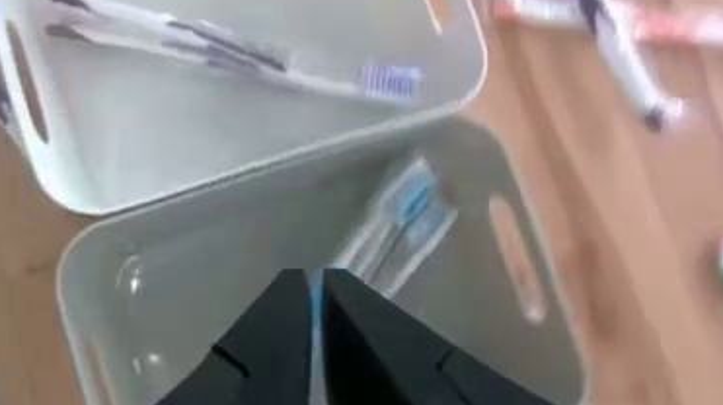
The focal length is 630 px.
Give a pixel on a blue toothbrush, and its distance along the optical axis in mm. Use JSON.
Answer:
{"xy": [398, 219], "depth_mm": 291}

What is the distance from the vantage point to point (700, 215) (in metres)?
0.389

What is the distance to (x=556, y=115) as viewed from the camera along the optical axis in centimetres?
37.7

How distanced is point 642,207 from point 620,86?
7.0 cm

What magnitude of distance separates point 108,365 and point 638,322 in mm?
281

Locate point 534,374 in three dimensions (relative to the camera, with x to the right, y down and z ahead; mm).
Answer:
(76, 78, 301)

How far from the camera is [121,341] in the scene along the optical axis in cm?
30.2

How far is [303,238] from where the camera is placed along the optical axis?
1.084 ft

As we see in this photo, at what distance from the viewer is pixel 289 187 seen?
317mm

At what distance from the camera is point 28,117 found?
24.6 cm

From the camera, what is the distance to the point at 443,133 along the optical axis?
0.279 metres

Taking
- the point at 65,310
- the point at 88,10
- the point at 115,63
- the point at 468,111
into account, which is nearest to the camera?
the point at 65,310

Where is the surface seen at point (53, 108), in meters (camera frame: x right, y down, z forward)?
(-0.149, -0.046, 0.290)

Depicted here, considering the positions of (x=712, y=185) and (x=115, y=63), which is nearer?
(x=115, y=63)

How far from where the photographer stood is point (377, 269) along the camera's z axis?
0.998 feet

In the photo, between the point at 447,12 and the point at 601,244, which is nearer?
the point at 447,12

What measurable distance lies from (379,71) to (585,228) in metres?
0.154

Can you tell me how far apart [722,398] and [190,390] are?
1.276ft
